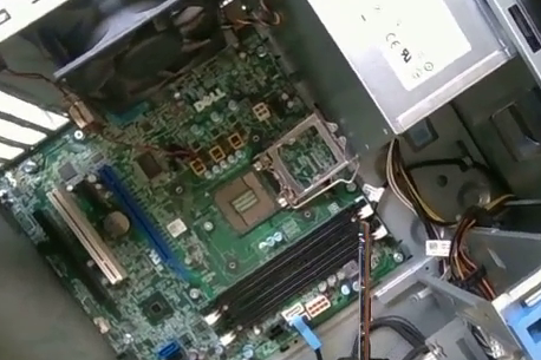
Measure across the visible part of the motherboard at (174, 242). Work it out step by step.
Physical span ~ 24.6 cm
Edges: (81, 304), (336, 135)
Apparent span = sqrt((336 - 81)**2 + (304 - 135)**2) = 306 px
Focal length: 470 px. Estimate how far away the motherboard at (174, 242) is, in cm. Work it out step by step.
Depth = focal length * physical span / apparent span = 470 * 24.6 / 306 = 37.8 cm
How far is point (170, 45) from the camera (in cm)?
27.8
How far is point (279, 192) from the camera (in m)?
0.383
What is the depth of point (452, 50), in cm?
24.8
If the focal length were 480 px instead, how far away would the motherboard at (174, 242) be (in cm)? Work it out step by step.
Depth = focal length * physical span / apparent span = 480 * 24.6 / 306 = 38.6 cm
